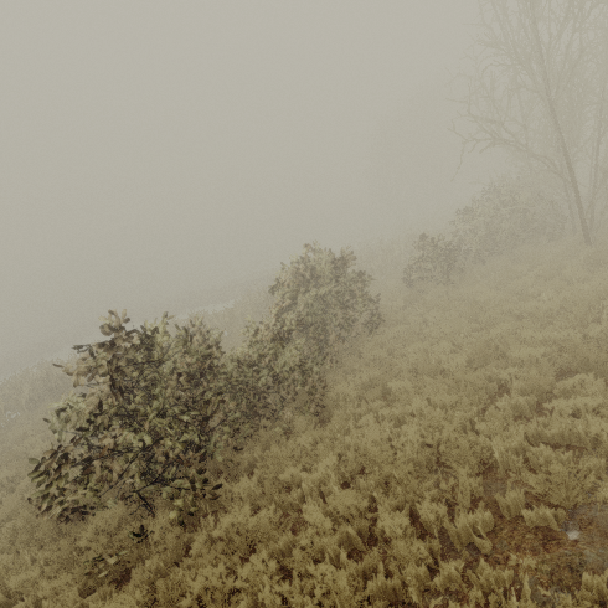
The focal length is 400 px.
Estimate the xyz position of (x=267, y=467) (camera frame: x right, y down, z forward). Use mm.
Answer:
(-655, 2901, 7050)

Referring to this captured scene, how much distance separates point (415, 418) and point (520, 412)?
177 cm

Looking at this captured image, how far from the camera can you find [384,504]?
5.43 metres

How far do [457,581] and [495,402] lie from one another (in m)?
3.35

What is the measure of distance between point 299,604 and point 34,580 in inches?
184

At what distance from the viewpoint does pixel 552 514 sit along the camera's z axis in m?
4.73

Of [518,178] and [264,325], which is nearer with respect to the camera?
[264,325]

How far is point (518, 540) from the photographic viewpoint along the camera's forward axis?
15.4 feet

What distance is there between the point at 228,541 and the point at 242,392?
3223mm

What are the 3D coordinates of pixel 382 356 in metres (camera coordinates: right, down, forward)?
(2.12, 1.42, 10.74)

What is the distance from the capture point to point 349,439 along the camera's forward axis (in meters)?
7.27

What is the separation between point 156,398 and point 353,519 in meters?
3.30

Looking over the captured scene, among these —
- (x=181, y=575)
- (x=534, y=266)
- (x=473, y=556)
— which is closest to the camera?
(x=473, y=556)

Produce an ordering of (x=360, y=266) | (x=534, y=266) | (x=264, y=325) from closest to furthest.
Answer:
(x=264, y=325)
(x=534, y=266)
(x=360, y=266)

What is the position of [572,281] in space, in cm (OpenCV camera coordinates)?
(802, -68, 1197)

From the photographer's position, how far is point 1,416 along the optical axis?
56.3 ft

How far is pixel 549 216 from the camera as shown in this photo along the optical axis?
1750cm

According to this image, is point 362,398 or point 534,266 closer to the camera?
point 362,398

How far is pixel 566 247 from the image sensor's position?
48.1 feet

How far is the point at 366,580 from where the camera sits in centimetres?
477

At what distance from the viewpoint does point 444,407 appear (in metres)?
7.40

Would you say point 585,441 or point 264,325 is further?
point 264,325
